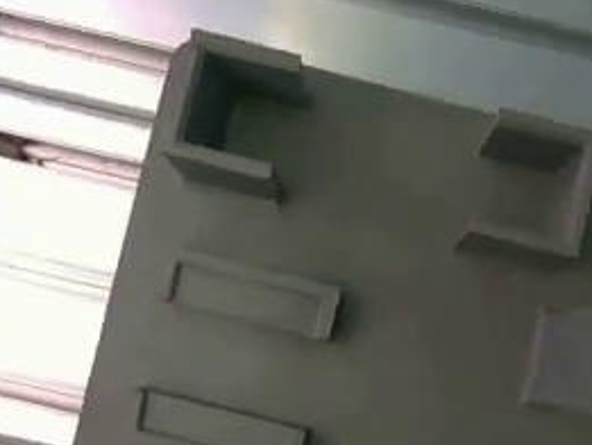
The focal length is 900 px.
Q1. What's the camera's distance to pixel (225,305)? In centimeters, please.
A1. 29.3 centimeters.

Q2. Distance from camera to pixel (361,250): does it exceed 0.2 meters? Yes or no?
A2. yes

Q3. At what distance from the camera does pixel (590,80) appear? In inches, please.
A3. The depth is 12.2 inches.

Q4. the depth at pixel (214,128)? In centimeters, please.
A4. Maybe 29.9 centimeters.

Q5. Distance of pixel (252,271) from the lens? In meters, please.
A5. About 0.290 meters.

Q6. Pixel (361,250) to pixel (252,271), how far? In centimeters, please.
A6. Somewhere around 3.8 centimeters.

